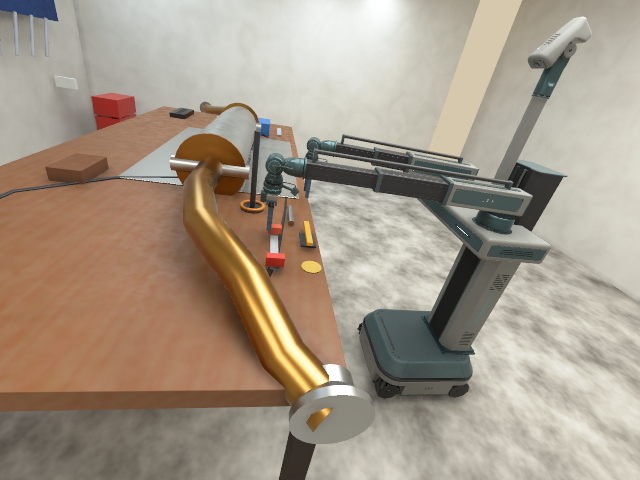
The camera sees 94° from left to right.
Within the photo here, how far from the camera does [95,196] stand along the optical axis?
1192 mm

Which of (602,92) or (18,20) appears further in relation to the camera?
(602,92)

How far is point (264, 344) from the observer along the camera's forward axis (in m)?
0.657

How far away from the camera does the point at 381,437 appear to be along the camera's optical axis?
1.435 m

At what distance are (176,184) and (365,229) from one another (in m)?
2.355

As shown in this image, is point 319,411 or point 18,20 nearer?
point 319,411

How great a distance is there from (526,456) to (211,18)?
5.613 meters

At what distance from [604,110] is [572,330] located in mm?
2854

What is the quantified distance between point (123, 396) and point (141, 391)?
36mm

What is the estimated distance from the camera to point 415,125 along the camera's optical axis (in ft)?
17.353

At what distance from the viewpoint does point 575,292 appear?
118.49 inches

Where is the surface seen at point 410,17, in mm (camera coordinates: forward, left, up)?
(4469, -1361, 3347)

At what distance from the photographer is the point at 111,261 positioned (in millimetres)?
872

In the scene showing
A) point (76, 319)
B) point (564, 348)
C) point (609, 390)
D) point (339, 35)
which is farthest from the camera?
point (339, 35)

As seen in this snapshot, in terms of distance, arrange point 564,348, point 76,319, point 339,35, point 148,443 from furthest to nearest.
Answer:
point 339,35
point 564,348
point 148,443
point 76,319

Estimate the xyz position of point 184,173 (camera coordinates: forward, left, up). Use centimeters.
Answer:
(134.9, 61.5, 30.2)

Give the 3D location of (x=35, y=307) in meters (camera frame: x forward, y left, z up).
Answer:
(0.688, 0.659, -0.156)

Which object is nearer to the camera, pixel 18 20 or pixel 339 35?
pixel 18 20

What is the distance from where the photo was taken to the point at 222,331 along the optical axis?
722 mm

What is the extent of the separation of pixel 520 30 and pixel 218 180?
610.4 cm

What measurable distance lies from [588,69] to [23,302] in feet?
18.412

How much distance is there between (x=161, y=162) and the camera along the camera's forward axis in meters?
1.634

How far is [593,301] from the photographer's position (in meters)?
2.916
